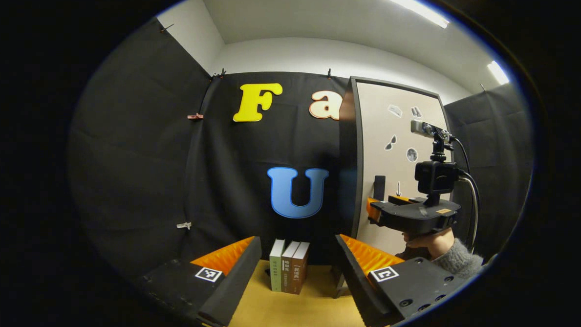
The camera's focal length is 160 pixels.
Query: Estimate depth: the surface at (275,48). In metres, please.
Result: 1.053 metres.
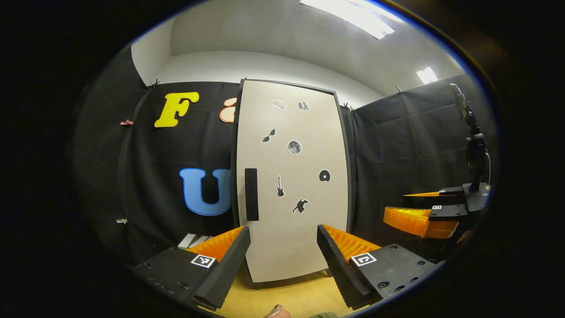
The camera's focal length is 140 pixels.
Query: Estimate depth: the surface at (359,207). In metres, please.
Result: 1.120 metres.
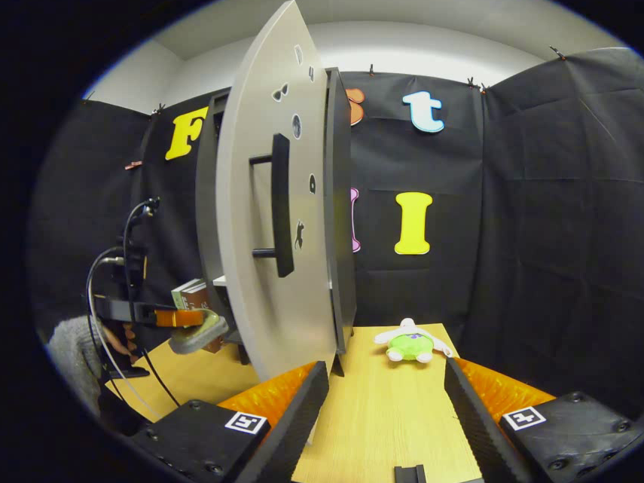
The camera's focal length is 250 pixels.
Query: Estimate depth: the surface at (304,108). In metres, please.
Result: 0.362 metres.
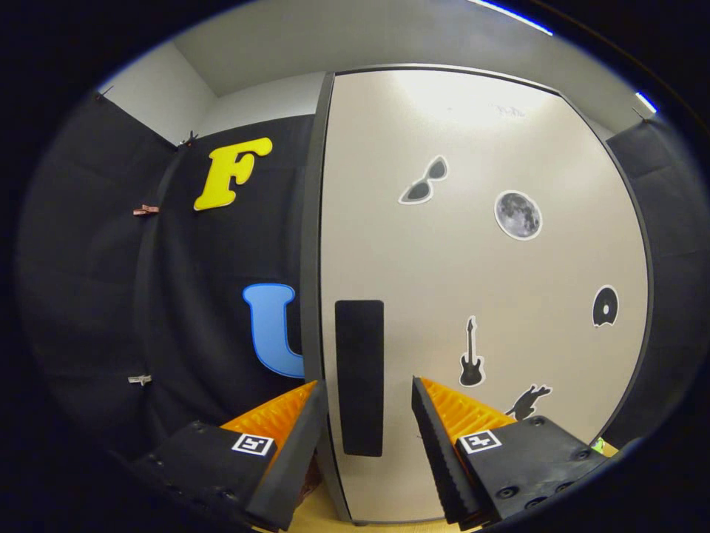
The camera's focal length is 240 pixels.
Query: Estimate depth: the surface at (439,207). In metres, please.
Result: 0.176 metres.
